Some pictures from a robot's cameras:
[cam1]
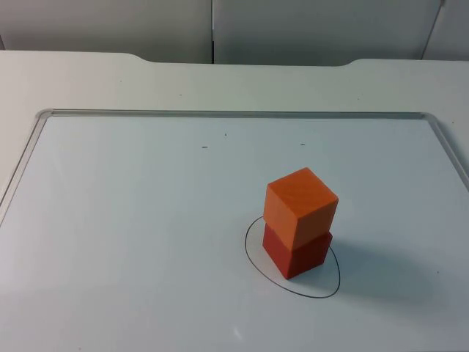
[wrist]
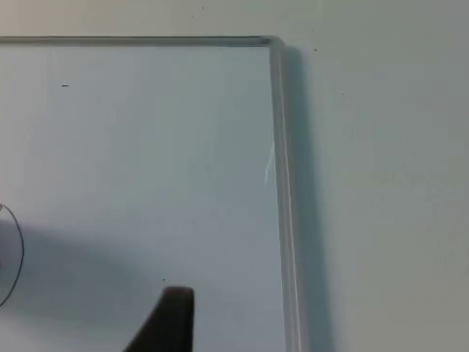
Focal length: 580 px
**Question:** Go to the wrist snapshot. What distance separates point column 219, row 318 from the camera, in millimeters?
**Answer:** 410

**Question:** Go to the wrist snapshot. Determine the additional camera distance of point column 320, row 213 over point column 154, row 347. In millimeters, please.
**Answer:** 384

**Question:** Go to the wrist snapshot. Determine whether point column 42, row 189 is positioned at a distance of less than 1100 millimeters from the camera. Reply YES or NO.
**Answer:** YES.

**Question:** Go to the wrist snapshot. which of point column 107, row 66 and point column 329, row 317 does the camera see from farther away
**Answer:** point column 107, row 66

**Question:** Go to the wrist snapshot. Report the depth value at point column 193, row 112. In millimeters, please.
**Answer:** 550

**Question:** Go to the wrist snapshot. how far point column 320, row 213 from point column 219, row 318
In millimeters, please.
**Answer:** 124

